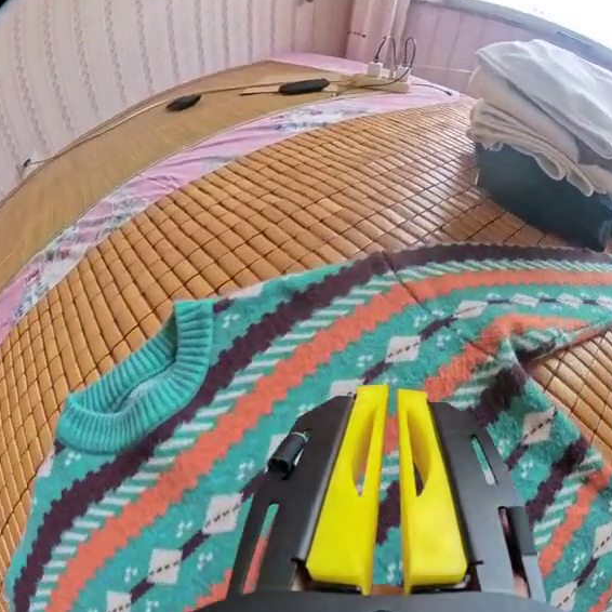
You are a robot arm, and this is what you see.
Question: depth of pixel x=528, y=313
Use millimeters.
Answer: 342 millimeters

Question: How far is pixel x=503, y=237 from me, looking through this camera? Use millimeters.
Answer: 481 millimeters

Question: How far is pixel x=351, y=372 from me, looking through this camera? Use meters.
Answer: 0.327 meters

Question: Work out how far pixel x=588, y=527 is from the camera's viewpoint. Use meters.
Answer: 0.167 meters

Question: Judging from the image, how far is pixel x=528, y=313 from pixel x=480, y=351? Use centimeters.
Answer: 11.1 centimeters

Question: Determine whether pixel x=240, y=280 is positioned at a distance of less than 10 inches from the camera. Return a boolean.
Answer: False

